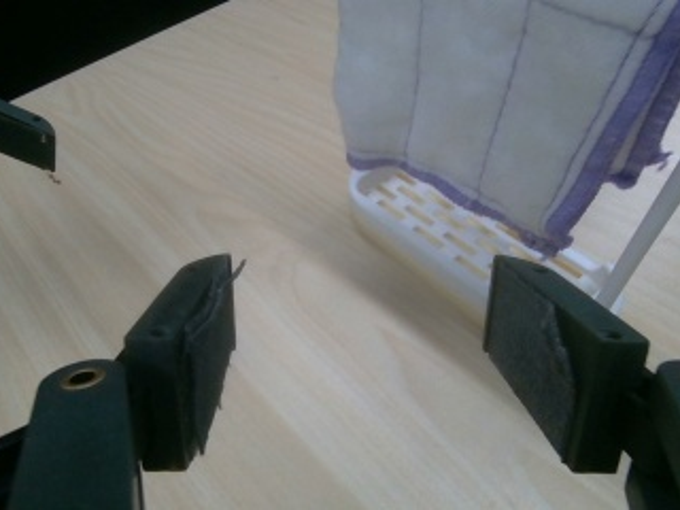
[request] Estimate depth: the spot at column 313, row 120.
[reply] about 37.8 cm
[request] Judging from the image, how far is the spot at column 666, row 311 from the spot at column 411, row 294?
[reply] about 12.9 cm
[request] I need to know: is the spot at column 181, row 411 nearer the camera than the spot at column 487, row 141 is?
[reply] yes
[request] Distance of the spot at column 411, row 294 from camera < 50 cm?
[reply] yes
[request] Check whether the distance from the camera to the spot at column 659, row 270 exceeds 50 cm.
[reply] no
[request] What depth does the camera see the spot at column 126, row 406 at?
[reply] about 5.8 cm
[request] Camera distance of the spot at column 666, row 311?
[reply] about 24.4 cm
